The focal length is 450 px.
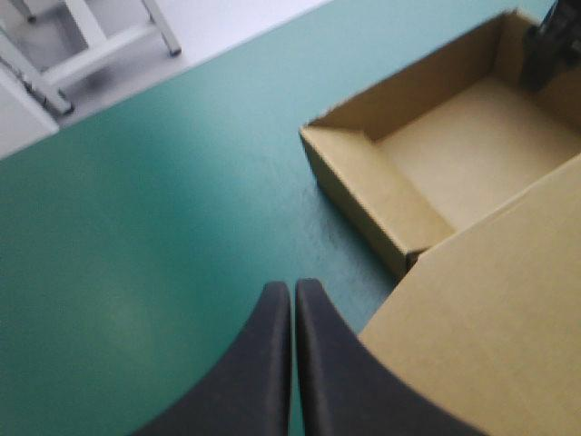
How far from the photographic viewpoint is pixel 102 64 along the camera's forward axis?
6.678ft

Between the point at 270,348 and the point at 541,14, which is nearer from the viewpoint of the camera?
the point at 270,348

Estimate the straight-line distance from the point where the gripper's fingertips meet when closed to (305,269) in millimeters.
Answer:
376

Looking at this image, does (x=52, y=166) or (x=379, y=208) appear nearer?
(x=379, y=208)

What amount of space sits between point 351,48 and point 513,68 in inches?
9.15

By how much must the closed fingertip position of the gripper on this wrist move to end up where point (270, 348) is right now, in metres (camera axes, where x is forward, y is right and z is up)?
(-0.036, -0.005, 0.003)

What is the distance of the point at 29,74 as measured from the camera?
187.1cm

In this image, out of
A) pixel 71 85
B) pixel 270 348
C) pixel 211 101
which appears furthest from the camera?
pixel 71 85

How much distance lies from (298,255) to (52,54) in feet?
7.822

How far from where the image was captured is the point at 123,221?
23.45 inches

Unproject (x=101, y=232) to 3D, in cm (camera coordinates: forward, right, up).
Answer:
(59.4, -24.4, -4.8)

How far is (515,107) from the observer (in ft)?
1.781

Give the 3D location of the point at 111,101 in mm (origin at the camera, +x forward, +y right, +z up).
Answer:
(1995, -775, 418)

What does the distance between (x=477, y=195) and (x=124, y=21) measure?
7.497ft

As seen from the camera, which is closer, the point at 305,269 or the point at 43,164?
the point at 305,269

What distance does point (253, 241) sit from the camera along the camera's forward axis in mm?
529

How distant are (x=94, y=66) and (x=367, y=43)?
1.703 m

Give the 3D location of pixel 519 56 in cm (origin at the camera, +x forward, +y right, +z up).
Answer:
(52.1, 26.8, 16.0)

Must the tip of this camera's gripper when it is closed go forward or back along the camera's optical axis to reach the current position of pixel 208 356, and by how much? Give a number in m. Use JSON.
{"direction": "forward", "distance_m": 0.346}

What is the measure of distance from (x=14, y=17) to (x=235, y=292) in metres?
2.947

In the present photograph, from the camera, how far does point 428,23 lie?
674 mm

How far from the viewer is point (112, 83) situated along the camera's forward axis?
6.805ft

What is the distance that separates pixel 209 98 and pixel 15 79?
139.7 centimetres

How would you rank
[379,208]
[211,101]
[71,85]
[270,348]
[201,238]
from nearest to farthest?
[270,348], [379,208], [201,238], [211,101], [71,85]

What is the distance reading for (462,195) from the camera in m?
0.496

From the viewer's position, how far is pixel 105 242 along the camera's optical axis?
0.583 m

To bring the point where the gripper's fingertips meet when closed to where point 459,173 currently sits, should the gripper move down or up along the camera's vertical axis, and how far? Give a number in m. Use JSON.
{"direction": "up", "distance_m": 0.057}
